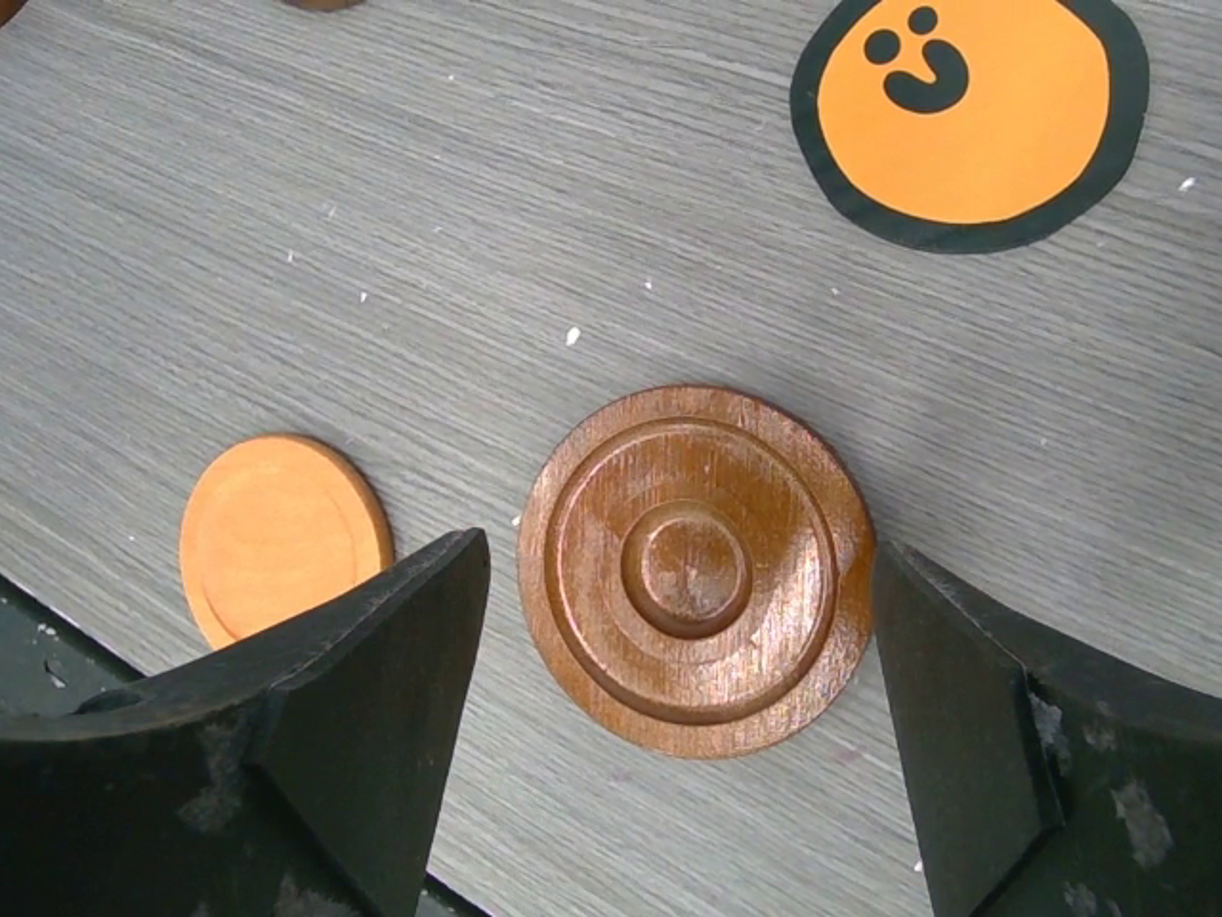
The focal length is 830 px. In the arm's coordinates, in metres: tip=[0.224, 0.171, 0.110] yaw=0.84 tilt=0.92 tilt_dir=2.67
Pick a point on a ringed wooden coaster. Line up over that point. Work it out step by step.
Ringed wooden coaster: at (697, 535)
Going straight down, the gripper lands at: (774, 523)
Error right in the image ≈ -0.024 m
Error up in the image ≈ -0.004 m
Image right, in the arm's axes = (cos(yaw), sin(yaw)) = (cos(0.84), sin(0.84)) = (0.667, 0.745)
Image up, in the arm's axes = (-sin(yaw), cos(yaw)) = (-0.745, 0.667)
Move = error right · image right + error up · image up = -0.024 · (0.667, 0.745) + (-0.004) · (-0.745, 0.667) = (-0.013, -0.021) m
New position = tip + move = (0.224, 0.171) + (-0.013, -0.021) = (0.211, 0.150) m
Length of the move = √((-0.013)² + (-0.021)²) = 0.025 m
Lined up to begin with (within 0.02 m)? 0.025 ≥ 0.02, so no
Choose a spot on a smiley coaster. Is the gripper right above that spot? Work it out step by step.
Smiley coaster: at (967, 100)
Going straight down, the gripper lands at: (774, 523)
Error right in the image ≈ 0.050 m
Error up in the image ≈ 0.115 m
Image right, in the arm's axes = (cos(yaw), sin(yaw)) = (cos(0.84), sin(0.84)) = (0.667, 0.745)
Image up, in the arm's axes = (-sin(yaw), cos(yaw)) = (-0.745, 0.667)
Move = error right · image right + error up · image up = 0.050 · (0.667, 0.745) + 0.115 · (-0.745, 0.667) = (-0.052, 0.114) m
New position = tip + move = (0.224, 0.171) + (-0.052, 0.114) = (0.172, 0.285) m
Length of the move = √((-0.052)² + 0.114²) = 0.125 m
Lined up (within 0.02 m)? 0.125 ≥ 0.02, so no
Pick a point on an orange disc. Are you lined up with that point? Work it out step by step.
Orange disc: at (287, 535)
Going straight down, the gripper lands at: (774, 523)
Error right in the image ≈ -0.175 m
Error up in the image ≈ -0.010 m
Image right, in the arm's axes = (cos(yaw), sin(yaw)) = (cos(0.84), sin(0.84)) = (0.667, 0.745)
Image up, in the arm's axes = (-sin(yaw), cos(yaw)) = (-0.745, 0.667)
Move = error right · image right + error up · image up = -0.175 · (0.667, 0.745) + (-0.010) · (-0.745, 0.667) = (-0.109, -0.137) m
New position = tip + move = (0.224, 0.171) + (-0.109, -0.137) = (0.115, 0.034) m
Length of the move = √((-0.109)² + (-0.137)²) = 0.175 m
Lined up (within 0.02 m)? 0.175 ≥ 0.02, so no
